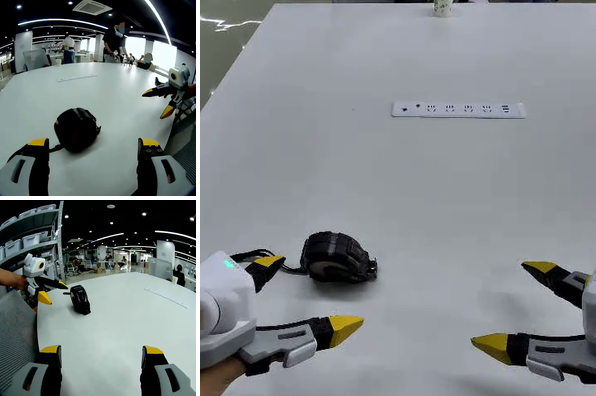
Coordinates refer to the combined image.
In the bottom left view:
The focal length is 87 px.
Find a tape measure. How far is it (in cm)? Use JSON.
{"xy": [80, 298], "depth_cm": 28.2}
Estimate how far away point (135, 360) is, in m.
0.143
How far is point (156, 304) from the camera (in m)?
0.328
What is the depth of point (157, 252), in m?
3.810
